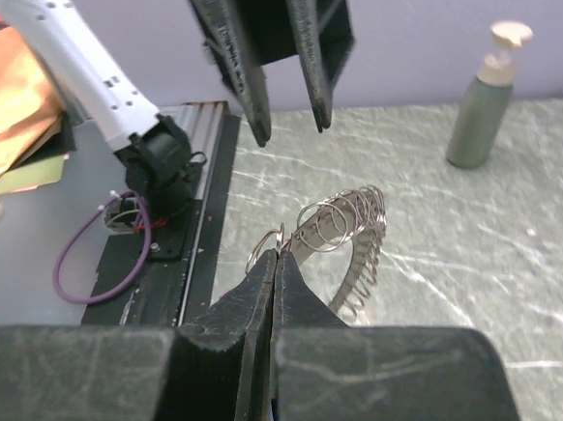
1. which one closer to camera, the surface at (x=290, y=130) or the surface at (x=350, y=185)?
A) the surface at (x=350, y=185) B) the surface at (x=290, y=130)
A
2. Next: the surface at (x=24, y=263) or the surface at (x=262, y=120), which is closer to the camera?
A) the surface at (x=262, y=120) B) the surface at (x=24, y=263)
A
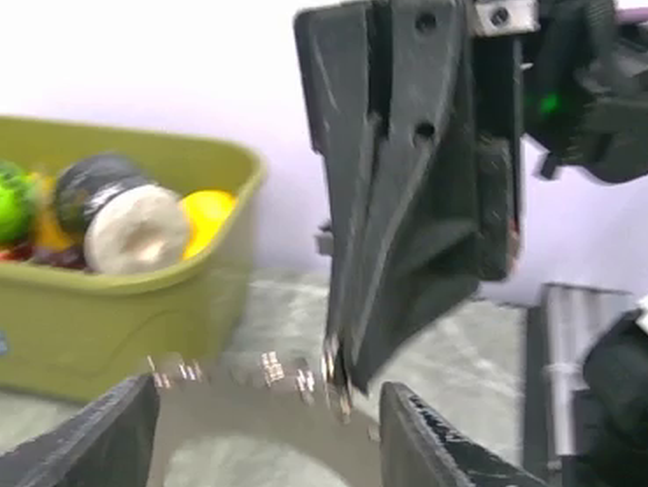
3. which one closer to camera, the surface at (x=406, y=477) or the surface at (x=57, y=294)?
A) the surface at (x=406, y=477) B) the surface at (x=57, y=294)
A
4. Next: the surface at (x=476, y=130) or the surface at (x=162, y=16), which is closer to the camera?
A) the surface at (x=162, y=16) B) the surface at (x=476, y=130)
B
